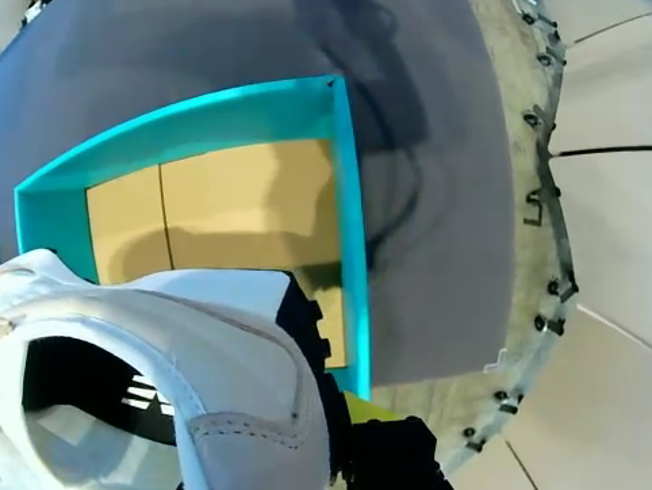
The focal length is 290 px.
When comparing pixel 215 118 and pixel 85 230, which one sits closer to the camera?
pixel 215 118

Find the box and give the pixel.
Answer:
[345,222]

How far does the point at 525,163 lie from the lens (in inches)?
41.43

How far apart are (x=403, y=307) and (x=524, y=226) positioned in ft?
3.69

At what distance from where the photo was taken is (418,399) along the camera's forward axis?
1.22m

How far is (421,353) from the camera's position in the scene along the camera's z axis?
35.1 cm

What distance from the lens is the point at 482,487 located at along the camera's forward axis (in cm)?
93.9

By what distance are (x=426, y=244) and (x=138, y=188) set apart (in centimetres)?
37.4

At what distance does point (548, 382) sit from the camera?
1045mm

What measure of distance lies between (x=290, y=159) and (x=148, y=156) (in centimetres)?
16.4

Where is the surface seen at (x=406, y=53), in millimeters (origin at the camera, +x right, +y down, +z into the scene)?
(103, -249, 297)

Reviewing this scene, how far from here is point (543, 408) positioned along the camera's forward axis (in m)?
0.97

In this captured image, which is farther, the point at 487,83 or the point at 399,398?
the point at 399,398

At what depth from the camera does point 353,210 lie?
186mm

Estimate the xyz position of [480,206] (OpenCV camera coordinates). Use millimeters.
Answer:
(196, -54, 324)

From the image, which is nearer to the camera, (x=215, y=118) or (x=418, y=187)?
(x=215, y=118)

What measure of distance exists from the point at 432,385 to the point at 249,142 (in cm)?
134.9

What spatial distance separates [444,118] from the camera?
309mm
